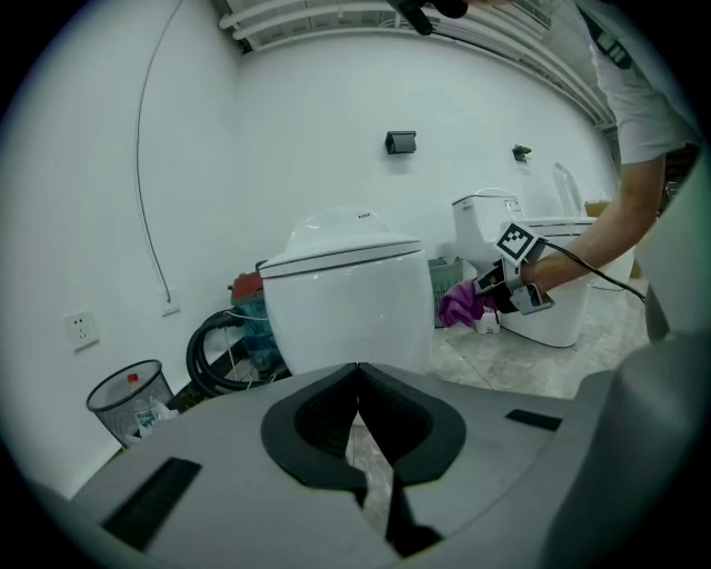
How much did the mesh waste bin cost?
The photo can't tell us that.
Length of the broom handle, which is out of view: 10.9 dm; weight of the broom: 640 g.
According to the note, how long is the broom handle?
10.9 dm
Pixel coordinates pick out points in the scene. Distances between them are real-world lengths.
What is the direct line distance between the point at (x=448, y=180) and the point at (x=431, y=273)? No need to be exact.
75 cm
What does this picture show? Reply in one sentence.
A fisheye view over a gripper's dark jaws shows a white-walled room with white toilets, a mesh waste bin and a person's arm reaching in from the right with a purple cloth.
Are the camera and the toilet located at (x=349, y=295) more than 48 cm apart? Answer yes or no.
No
What's the range from the camera to the point at (x=234, y=256)? No need to be exact.
90 cm
Estimate, in the real 3D scene, the distance from the toilet located at (x=349, y=295) to the point at (x=234, y=256). No need to be exact.
102 cm
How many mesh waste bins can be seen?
There is one mesh waste bin.
